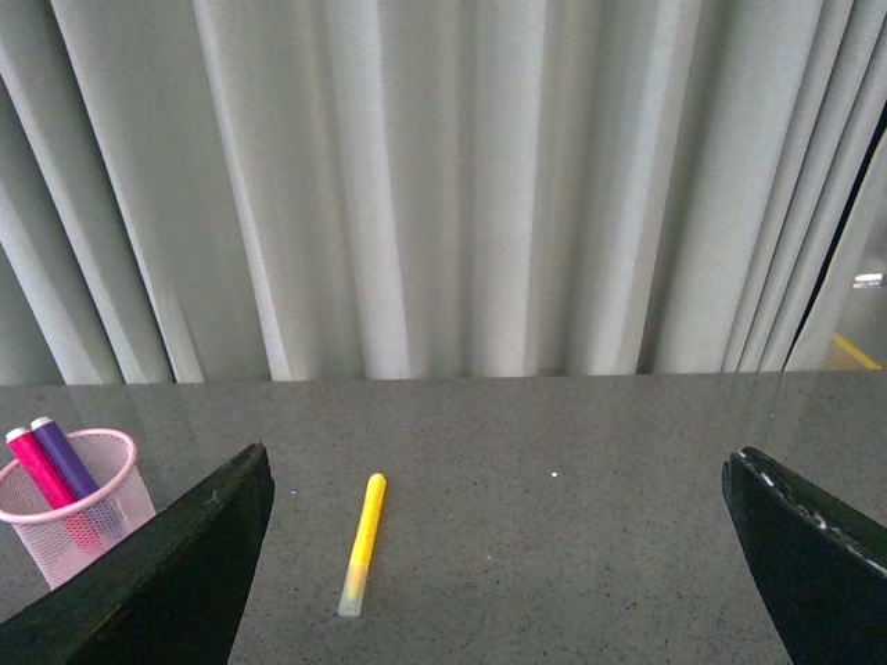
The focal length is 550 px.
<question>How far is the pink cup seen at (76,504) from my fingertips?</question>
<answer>0.348 meters</answer>
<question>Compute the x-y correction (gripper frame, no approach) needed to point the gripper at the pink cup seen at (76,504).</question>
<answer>left 0.238 meters, down 0.191 meters</answer>
